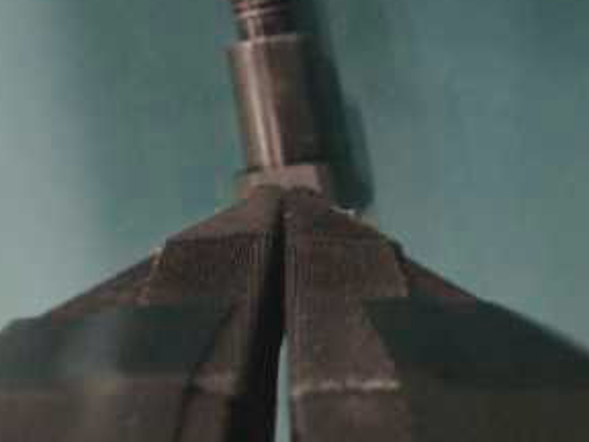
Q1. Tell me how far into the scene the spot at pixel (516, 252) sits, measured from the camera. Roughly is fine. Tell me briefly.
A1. The estimated depth of the spot at pixel (516, 252) from the camera is 240 mm.

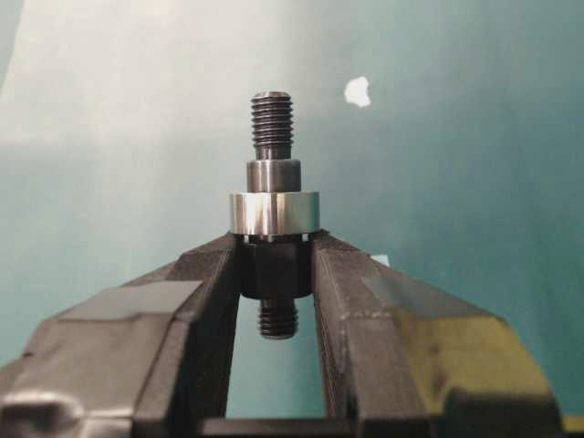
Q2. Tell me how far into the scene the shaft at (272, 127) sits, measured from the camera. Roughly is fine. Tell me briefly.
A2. The estimated depth of the shaft at (272, 127) from the camera is 154 mm.

